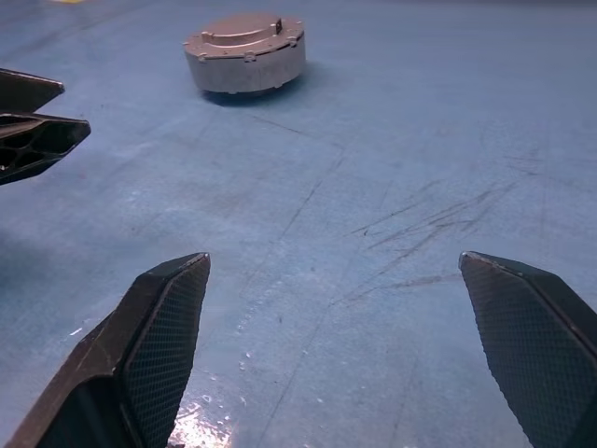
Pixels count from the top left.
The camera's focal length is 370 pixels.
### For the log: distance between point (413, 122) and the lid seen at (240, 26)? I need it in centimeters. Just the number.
15.6

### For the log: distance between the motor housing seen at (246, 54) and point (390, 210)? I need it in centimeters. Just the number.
16.5

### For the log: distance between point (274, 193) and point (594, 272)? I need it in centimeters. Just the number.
15.2

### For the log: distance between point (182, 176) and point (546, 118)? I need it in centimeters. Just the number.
23.8

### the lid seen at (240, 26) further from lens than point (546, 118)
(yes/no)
yes

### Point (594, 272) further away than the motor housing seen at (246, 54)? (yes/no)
no

